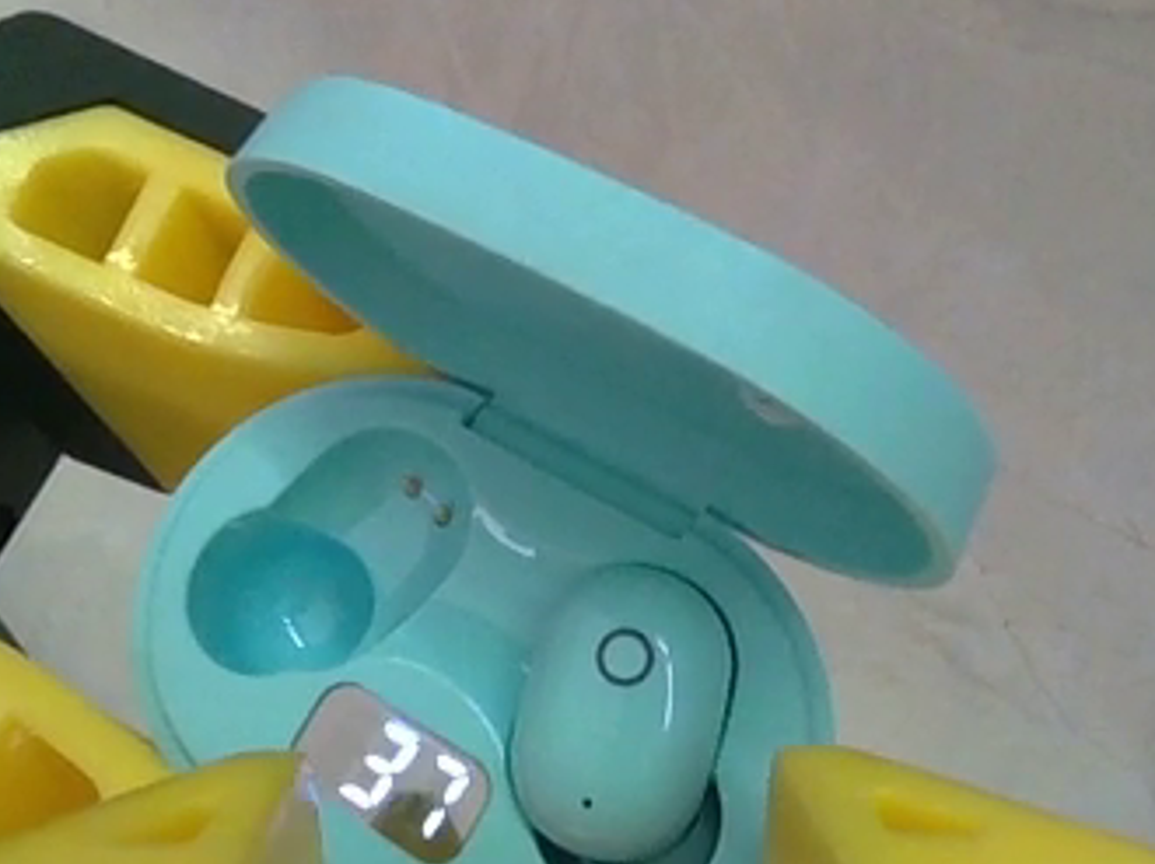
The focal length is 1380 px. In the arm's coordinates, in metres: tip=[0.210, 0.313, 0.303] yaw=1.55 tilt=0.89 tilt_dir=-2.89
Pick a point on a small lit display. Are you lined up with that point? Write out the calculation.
Small lit display: at (393, 788)
Going straight down, the gripper lands at: (562, 822)
Error right in the picture ≈ -0.014 m
Error up in the picture ≈ 0.002 m
Picture right, in the arm's axes = (cos(yaw), sin(yaw)) = (cos(1.55), sin(1.55)) = (0.021, 1.000)
Picture up, in the arm's axes = (-sin(yaw), cos(yaw)) = (-1.000, 0.021)
Move = error right × picture right + error up × picture up = -0.014 × (0.021, 1.000) + 0.002 × (-1.000, 0.021) = (-0.002, -0.014) m
New position = tip + move = (0.210, 0.313) + (-0.002, -0.014) = (0.208, 0.299) m
Distance to move = √((-0.002)² + (-0.014)²) = 0.014 m
Lined up (within 0.02 m)? 0.014 < 0.02, so yes
